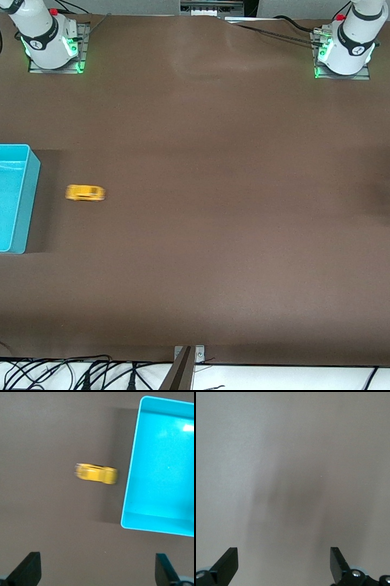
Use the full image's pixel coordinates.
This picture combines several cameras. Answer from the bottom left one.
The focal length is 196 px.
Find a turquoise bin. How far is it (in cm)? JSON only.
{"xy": [177, 471], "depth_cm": 57.4}
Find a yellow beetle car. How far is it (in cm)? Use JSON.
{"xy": [96, 473], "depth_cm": 54.6}
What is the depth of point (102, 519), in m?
0.603
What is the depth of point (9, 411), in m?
0.537
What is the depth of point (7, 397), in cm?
52.9
